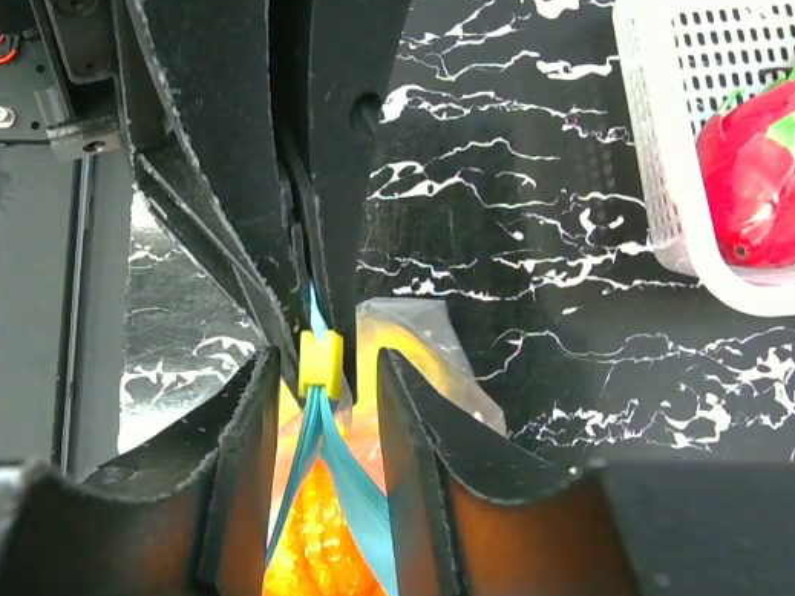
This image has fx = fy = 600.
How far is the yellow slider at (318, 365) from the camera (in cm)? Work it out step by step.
Real size ≈ 1.0 cm
Opposite edges: (299, 365), (342, 365)
Size in pixels = 342 - 299 = 43 px
Depth = focal length × real size / size in pixels = 600 × 1.0 / 43 = 14.0 cm
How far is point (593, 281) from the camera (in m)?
0.40
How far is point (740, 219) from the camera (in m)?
0.32
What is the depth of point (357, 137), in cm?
12.1
